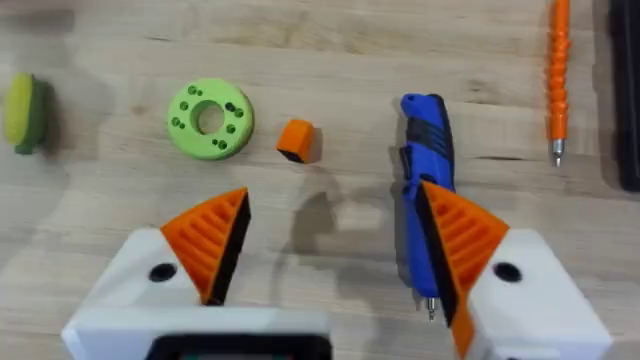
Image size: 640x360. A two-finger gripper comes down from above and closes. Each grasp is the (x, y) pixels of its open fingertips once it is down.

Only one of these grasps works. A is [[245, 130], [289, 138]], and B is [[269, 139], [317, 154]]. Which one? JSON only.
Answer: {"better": "B", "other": "finger_hits_object"}

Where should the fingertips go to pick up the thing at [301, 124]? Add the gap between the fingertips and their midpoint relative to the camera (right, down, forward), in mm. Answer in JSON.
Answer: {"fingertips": [[273, 131], [317, 144]], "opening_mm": 43, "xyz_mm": [-27, -35, 346]}

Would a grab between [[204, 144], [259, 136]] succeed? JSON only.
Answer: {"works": false, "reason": "finger_hits_object"}

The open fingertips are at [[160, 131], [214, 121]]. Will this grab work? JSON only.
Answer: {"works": true}

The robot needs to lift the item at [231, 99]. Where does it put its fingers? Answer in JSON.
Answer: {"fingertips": [[210, 118], [215, 172]]}

